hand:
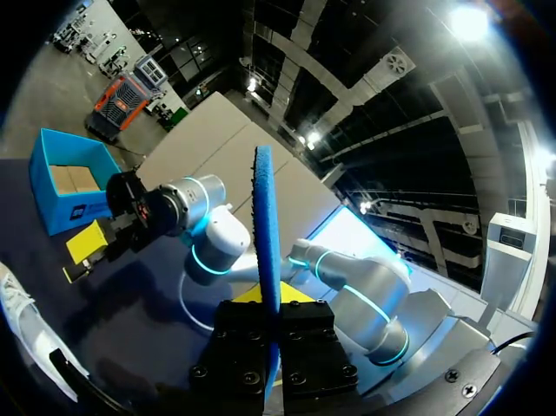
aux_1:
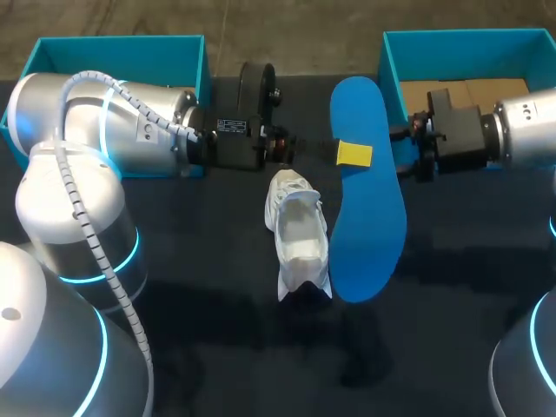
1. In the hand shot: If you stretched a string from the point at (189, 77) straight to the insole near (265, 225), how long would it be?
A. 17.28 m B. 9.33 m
B
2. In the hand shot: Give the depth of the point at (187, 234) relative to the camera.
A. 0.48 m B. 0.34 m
B
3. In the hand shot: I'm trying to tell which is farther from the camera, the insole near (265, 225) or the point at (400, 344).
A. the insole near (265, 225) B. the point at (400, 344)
B
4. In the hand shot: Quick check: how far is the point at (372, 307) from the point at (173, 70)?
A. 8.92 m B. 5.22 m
A
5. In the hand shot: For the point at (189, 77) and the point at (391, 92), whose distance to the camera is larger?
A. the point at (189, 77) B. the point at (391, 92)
A
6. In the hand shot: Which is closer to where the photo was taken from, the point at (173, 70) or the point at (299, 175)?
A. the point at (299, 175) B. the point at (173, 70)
A
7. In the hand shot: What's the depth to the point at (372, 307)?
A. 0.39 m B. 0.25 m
B
